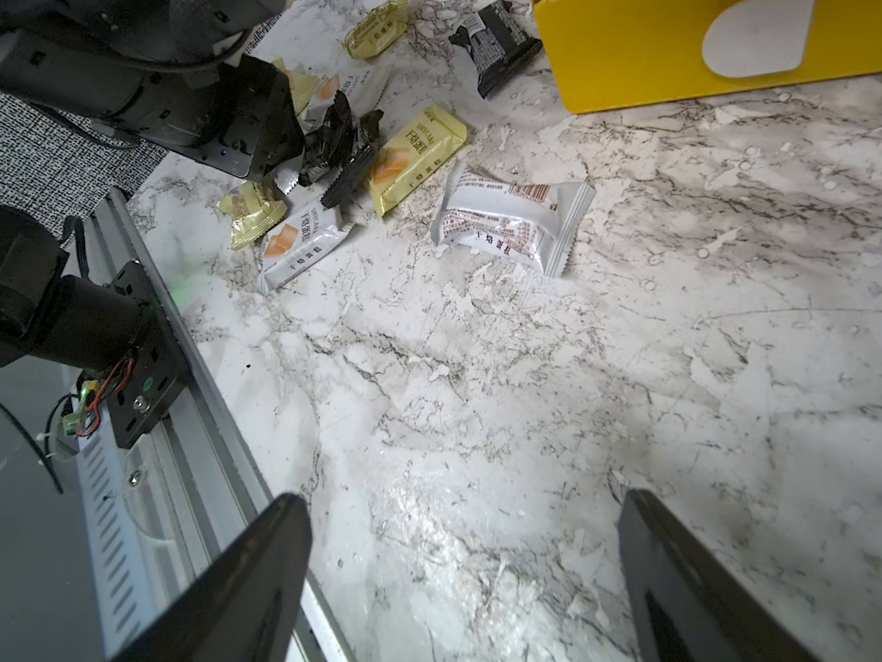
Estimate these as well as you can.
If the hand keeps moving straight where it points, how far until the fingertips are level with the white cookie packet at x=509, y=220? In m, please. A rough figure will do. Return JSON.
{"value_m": 0.16}
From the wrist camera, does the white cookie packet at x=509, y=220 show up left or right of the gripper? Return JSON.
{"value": "right"}
